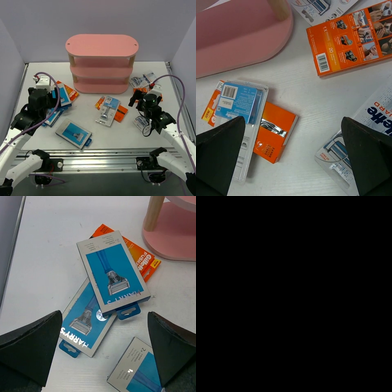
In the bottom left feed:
Question: Project the fingertip-to-orange card at [143, 258] vector onto the approach axis: how long is it?
[a] 26 cm [b] 119 cm [c] 55 cm
Answer: a

Question: L/R offset to the orange card at [143, 258] from the tips?
[a] 9 cm to the left [b] 9 cm to the right
Answer: b

